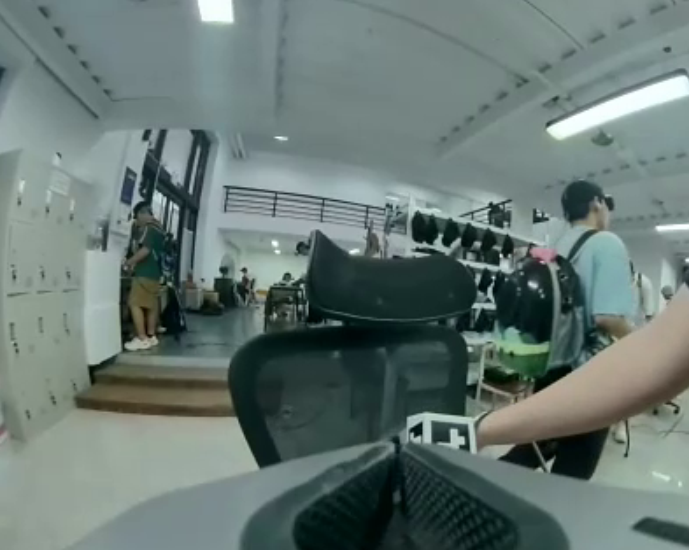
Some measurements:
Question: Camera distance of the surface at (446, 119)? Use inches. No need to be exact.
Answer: ~96 in

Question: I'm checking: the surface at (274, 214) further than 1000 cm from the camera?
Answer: no

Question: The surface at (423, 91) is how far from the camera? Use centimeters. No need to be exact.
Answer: ~210 cm

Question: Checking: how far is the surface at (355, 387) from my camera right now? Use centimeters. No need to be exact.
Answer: ~44 cm

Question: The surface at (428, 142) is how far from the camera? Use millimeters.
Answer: ~2908 mm

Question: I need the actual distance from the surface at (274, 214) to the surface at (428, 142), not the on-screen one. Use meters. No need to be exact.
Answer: ~3.52 m

